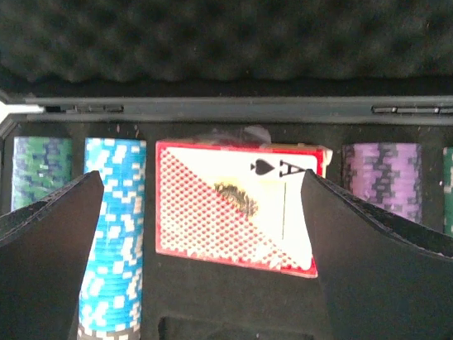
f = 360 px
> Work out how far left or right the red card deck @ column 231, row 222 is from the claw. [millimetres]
That's 17 millimetres right.
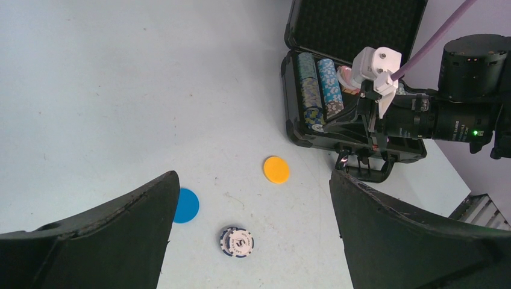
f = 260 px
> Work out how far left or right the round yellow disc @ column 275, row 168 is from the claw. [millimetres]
That's 35 millimetres right.
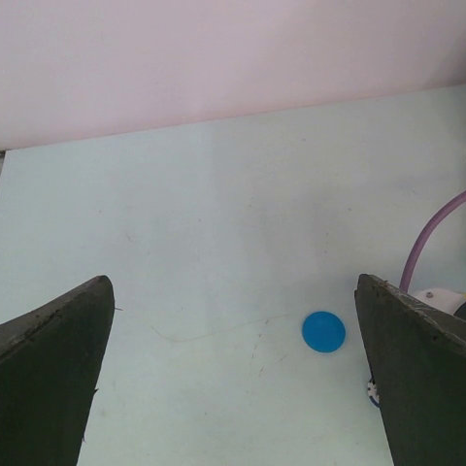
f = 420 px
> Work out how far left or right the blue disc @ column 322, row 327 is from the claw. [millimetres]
That's 102 millimetres right.
